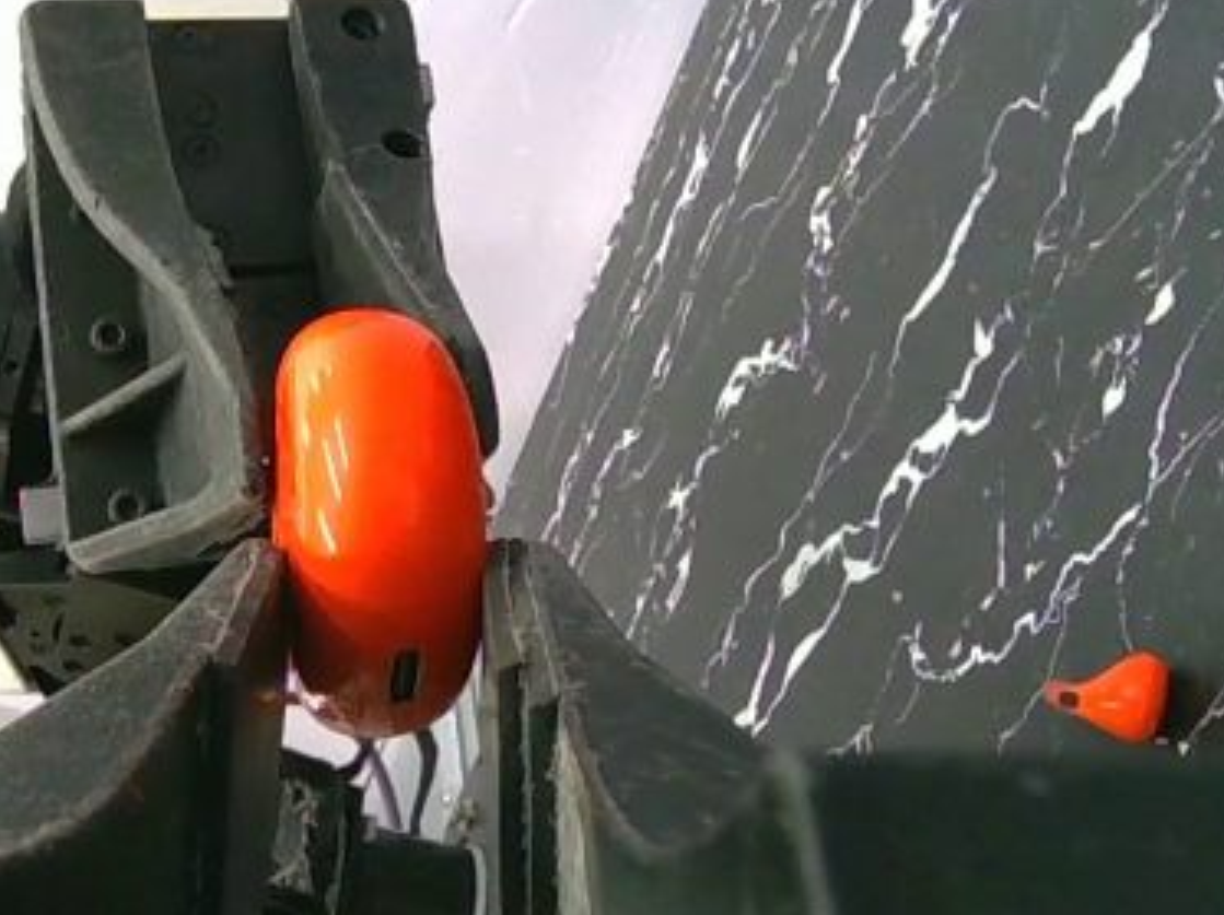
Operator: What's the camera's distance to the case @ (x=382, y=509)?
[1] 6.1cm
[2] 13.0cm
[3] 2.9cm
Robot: [2] 13.0cm
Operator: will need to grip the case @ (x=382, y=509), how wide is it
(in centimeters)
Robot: 2.3cm
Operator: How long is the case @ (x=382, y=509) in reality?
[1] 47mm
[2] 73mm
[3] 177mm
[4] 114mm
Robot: [1] 47mm
